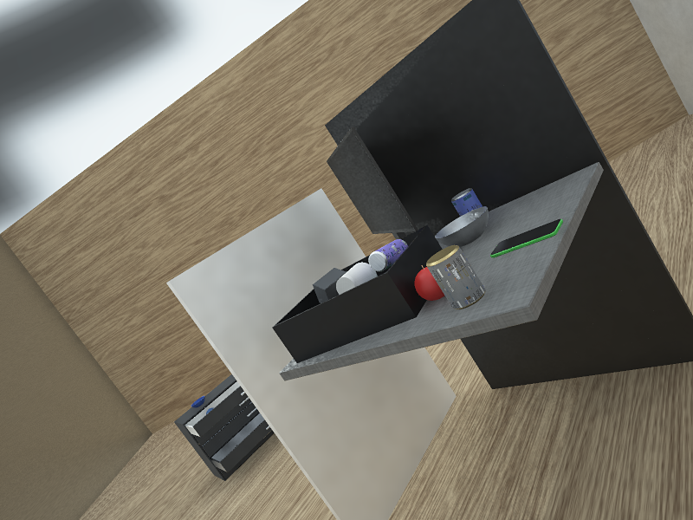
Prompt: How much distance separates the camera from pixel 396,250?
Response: about 1.17 m

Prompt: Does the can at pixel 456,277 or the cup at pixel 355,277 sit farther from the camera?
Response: the cup

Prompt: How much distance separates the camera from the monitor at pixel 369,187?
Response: about 1.47 m

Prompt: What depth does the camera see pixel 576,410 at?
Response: about 1.53 m

